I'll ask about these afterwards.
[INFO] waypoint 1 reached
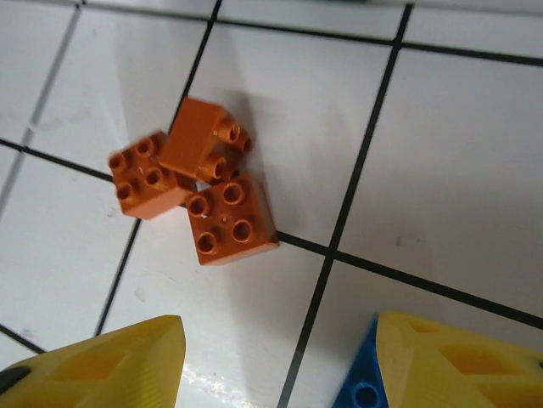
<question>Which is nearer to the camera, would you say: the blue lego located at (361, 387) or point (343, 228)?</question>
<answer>The blue lego located at (361, 387), by the look of it.</answer>
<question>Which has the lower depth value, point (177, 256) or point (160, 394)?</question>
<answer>Point (160, 394), it seems.</answer>
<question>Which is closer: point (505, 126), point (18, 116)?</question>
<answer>Point (505, 126), by the look of it.</answer>
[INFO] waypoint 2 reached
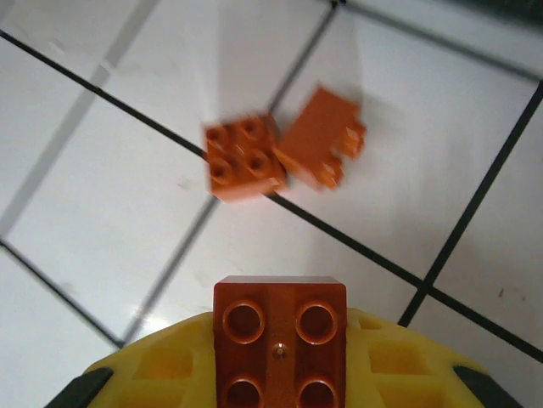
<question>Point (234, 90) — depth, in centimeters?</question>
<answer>Estimated at 17.1 centimetres.</answer>
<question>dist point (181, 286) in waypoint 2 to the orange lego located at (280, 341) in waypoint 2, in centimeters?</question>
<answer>Around 10.9 centimetres, point to point.</answer>
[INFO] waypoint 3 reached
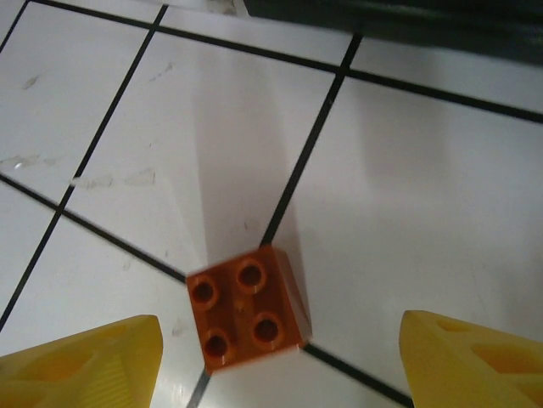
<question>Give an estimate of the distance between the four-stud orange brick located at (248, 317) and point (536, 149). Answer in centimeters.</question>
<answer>It's about 10.6 centimetres.</answer>
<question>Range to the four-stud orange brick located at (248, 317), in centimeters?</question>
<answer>10.0 centimetres or so.</answer>
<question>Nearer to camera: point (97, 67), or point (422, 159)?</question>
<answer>Point (422, 159) is in front.</answer>
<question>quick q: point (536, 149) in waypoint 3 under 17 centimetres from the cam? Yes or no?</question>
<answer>yes</answer>
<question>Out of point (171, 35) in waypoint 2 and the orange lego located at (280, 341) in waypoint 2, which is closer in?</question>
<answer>The orange lego located at (280, 341) in waypoint 2, it seems.</answer>
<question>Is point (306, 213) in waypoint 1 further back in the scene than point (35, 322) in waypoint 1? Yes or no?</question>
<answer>no</answer>
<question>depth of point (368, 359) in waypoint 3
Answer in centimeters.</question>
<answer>10.7 centimetres or so.</answer>
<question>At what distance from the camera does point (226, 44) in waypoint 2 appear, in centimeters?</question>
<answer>It's roughly 17.6 centimetres from the lens.</answer>
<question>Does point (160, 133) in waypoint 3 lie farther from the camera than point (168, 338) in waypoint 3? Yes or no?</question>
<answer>yes</answer>
